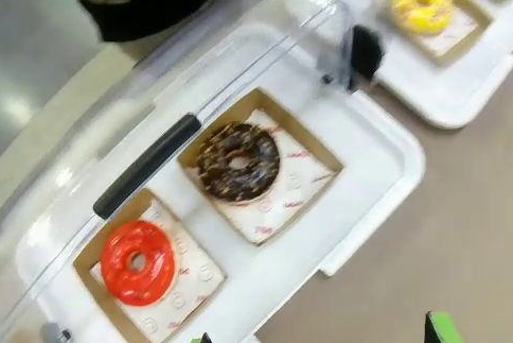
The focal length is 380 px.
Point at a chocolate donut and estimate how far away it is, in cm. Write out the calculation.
Location: (237, 141)
Opposite edges: (197, 161), (279, 161)
Size in the image = 279 - 197 = 82 px
Actual size ≈ 8.9 cm
Depth = focal length × actual size / size in the image = 380 × 8.9 / 82 = 41.2 cm
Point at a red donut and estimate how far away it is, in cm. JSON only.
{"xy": [137, 258], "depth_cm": 40.3}
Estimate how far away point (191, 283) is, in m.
0.412
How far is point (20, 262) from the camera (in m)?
0.245
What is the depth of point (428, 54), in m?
0.449
